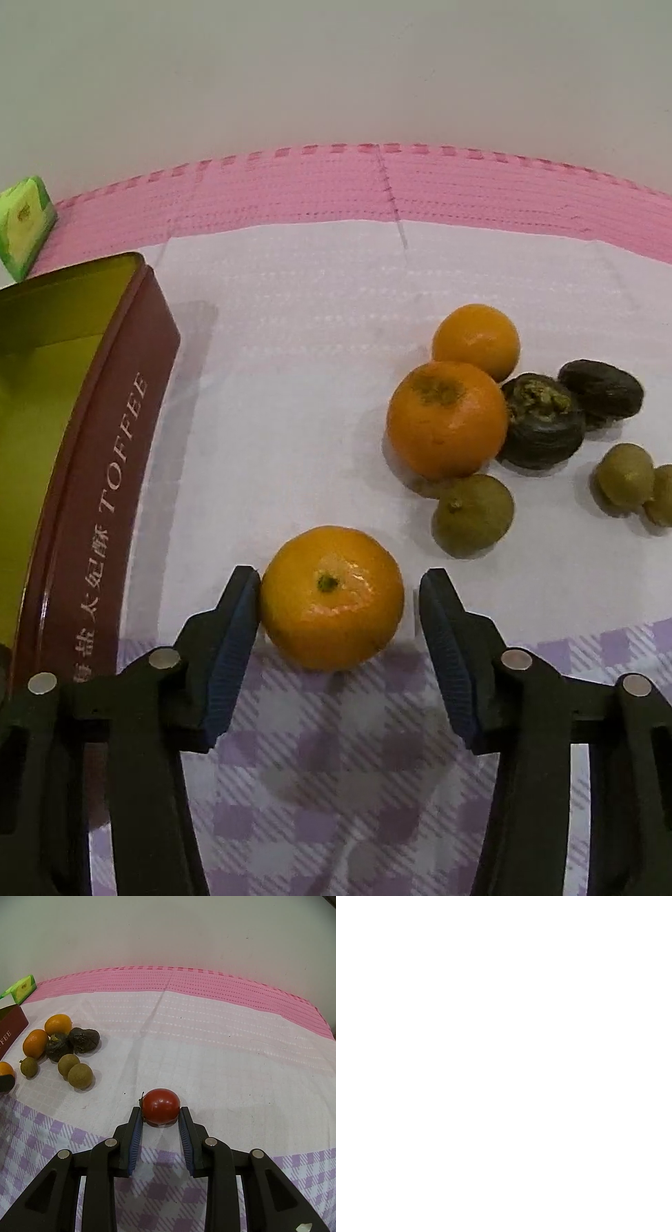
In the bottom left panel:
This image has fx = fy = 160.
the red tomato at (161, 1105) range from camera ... 10.9 cm
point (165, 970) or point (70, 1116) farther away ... point (165, 970)
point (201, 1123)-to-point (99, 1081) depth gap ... 2.3 cm
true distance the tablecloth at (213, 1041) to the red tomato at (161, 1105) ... 11.5 cm
